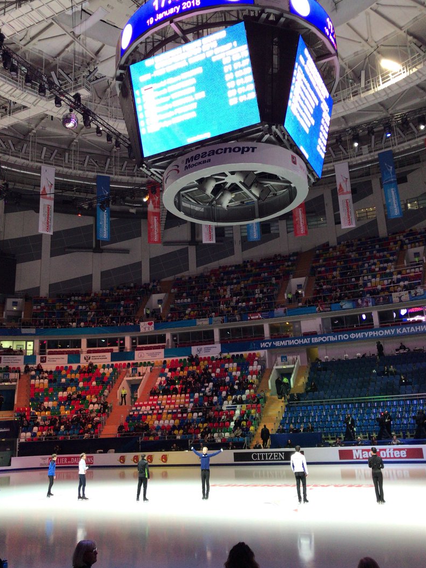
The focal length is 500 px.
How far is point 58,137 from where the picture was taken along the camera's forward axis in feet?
108

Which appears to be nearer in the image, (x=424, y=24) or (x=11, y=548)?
(x=11, y=548)

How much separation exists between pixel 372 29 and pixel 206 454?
21530mm

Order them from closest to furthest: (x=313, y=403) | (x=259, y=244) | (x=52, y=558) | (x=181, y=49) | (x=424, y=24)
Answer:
(x=52, y=558)
(x=181, y=49)
(x=424, y=24)
(x=313, y=403)
(x=259, y=244)

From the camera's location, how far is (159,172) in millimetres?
13391

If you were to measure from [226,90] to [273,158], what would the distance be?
74.4 inches

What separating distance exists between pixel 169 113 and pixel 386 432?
752 inches

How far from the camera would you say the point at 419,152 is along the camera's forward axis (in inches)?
1514

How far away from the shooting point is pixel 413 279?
35.5 meters

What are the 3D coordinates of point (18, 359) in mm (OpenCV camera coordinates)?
(-15097, 5852, 38611)

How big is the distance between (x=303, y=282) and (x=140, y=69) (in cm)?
3095

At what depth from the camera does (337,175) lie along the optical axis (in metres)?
29.7

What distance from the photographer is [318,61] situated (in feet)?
43.0

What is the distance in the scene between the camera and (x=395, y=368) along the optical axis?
3031 centimetres

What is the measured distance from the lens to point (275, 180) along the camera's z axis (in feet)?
43.4

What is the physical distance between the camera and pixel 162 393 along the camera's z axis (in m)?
34.4

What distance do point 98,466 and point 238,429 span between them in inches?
319

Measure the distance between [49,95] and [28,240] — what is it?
2137cm

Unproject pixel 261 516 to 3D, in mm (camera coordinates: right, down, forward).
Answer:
(1096, 5307, 11407)

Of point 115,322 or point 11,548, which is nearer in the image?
point 11,548

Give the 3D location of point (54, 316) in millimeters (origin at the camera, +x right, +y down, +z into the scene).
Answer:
(-13454, 2798, 42374)

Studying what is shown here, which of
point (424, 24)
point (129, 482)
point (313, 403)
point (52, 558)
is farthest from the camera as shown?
point (313, 403)

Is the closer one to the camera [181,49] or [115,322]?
[181,49]
